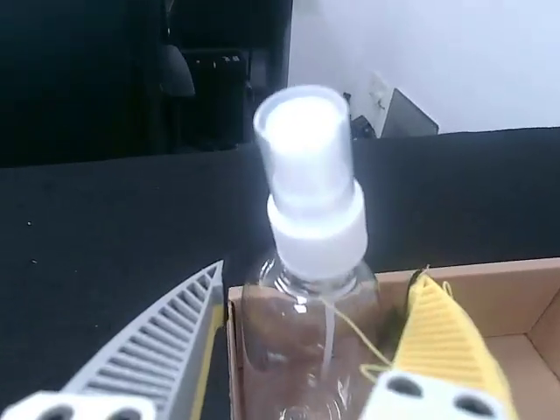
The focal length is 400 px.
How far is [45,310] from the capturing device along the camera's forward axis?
8.45 inches

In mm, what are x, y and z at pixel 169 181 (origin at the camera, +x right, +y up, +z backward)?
(-78, 18, -310)

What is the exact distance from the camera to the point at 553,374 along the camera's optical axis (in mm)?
191

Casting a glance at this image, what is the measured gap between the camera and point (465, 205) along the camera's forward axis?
0.989 ft

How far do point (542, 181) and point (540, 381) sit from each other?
0.199 metres

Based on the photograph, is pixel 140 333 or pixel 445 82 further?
pixel 445 82

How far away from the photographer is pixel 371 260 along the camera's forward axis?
253 millimetres

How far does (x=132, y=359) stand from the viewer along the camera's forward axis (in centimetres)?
8.5

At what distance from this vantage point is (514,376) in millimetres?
190

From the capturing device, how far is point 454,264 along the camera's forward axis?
9.97 inches

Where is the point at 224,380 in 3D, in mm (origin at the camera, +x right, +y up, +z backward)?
(-21, -83, -188)

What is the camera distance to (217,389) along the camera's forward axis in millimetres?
184

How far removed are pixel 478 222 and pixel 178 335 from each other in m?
0.258

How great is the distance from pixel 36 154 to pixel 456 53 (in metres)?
0.902

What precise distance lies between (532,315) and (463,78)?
87.5 cm

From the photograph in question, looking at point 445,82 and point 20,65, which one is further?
point 445,82

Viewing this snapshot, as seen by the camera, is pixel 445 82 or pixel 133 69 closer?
pixel 133 69

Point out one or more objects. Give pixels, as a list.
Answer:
- bottle (306, 324)
